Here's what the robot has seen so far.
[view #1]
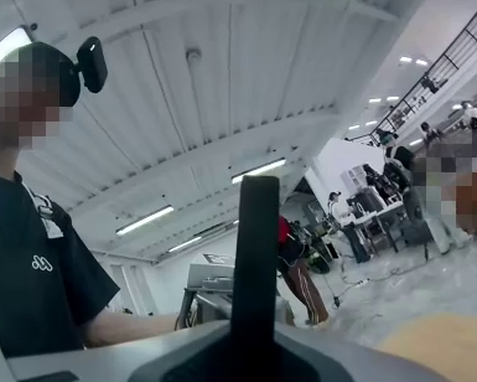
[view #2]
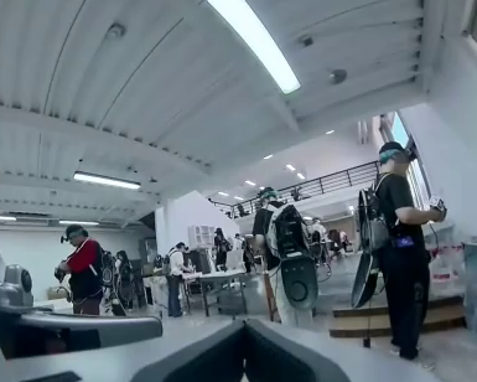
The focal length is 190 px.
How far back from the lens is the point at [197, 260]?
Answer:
Close to 3.97 m.
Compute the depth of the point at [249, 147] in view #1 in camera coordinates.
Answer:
It's about 3.30 m away.
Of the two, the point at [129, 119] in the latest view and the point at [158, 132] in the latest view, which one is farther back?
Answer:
The point at [158, 132] in the latest view is the farther one.
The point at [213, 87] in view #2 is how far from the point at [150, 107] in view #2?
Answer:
Roughly 0.77 m.
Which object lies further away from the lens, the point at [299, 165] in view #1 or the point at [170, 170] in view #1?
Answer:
The point at [299, 165] in view #1 is the more distant one.
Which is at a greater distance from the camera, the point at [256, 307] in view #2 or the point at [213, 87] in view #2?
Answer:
The point at [256, 307] in view #2 is the farther one.
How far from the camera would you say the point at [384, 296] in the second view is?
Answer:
Around 1.68 m.
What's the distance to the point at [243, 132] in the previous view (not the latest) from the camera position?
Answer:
Roughly 2.89 m.
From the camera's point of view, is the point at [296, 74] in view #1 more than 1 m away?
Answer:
Yes
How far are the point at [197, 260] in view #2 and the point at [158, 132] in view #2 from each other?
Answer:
About 2.79 m apart.
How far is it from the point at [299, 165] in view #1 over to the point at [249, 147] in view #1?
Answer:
Roughly 1.89 m.
